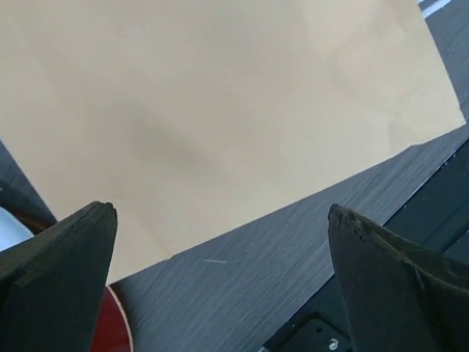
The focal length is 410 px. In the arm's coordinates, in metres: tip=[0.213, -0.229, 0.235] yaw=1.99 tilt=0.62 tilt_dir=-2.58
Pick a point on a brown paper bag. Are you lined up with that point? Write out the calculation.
Brown paper bag: at (193, 69)
Going straight down, the gripper lands at: (241, 142)
Offset right in the image ≈ -0.029 m
Offset up in the image ≈ 0.045 m
Image right, in the arm's axes = (cos(yaw), sin(yaw)) = (cos(1.99), sin(1.99)) = (-0.407, 0.913)
Image up, in the arm's axes = (-sin(yaw), cos(yaw)) = (-0.913, -0.407)
Move = offset right × image right + offset up × image up = -0.029 × (-0.407, 0.913) + 0.045 × (-0.913, -0.407) = (-0.029, -0.045) m
Target = tip + move = (0.213, -0.229) + (-0.029, -0.045) = (0.184, -0.274) m
Length of the move = √((-0.029)² + (-0.045)²) = 0.054 m
Lined up (within 0.02 m)? 0.054 ≥ 0.02, so no
